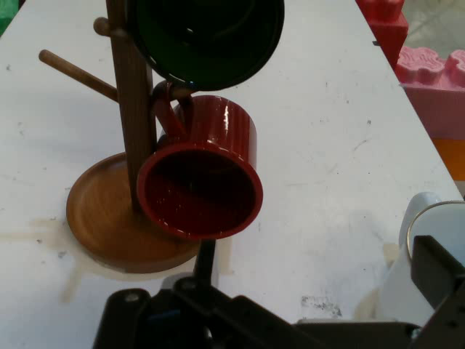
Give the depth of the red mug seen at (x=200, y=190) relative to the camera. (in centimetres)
~42.1 centimetres

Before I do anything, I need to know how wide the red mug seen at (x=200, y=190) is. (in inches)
~3.2 inches

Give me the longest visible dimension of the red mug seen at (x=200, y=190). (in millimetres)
~125 millimetres

